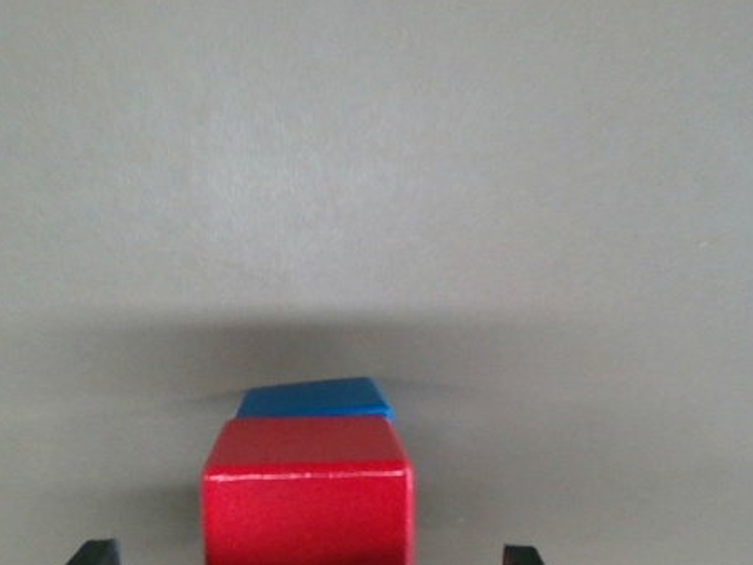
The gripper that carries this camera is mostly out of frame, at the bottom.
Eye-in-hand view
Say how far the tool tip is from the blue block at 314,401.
Around 2.4 inches.
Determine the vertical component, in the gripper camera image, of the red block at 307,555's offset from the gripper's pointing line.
Up by 0.3 inches.
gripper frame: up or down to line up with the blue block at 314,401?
Up.
